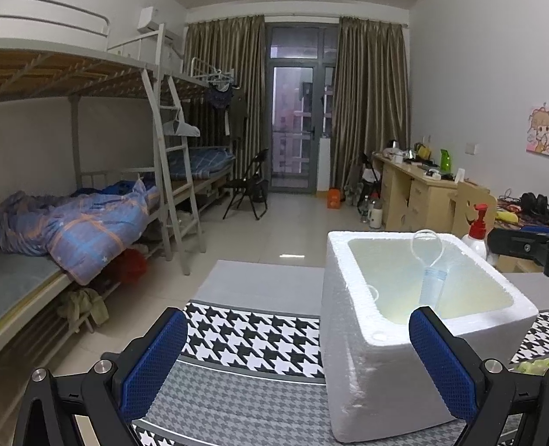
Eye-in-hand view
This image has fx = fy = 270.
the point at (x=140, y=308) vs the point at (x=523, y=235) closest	the point at (x=523, y=235)
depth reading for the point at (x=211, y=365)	0.3 m
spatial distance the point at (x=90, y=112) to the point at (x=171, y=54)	1.8 m
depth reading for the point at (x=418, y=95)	2.9 m
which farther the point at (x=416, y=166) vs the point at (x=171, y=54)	the point at (x=171, y=54)
